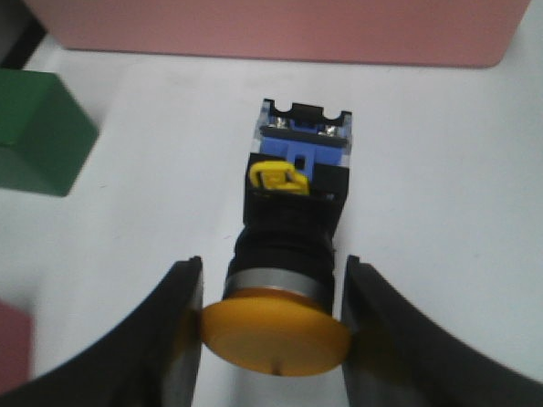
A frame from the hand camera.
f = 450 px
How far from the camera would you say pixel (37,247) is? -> around 0.238 m
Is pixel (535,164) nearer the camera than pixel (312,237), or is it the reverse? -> pixel (312,237)
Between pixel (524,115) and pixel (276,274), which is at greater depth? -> pixel (524,115)
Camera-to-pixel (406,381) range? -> around 0.074 m
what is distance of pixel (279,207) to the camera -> around 0.128 m
